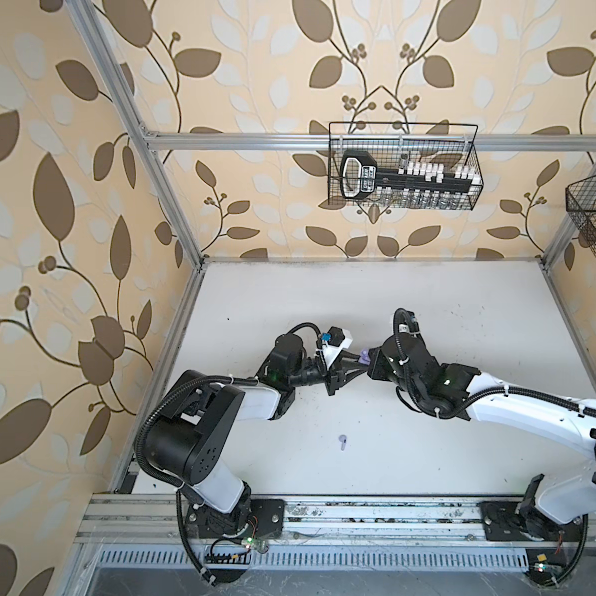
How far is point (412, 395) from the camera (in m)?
0.620
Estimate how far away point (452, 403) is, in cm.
58.2
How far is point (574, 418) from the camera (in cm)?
46.6
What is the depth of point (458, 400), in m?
0.562
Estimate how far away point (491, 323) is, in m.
1.062
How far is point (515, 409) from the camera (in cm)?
51.2
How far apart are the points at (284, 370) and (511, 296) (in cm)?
76.8
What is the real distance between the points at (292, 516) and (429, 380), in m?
0.428
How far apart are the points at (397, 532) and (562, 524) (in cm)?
30.3
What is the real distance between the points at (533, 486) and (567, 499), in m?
0.110
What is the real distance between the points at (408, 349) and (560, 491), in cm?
32.1
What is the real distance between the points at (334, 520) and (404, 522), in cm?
14.4
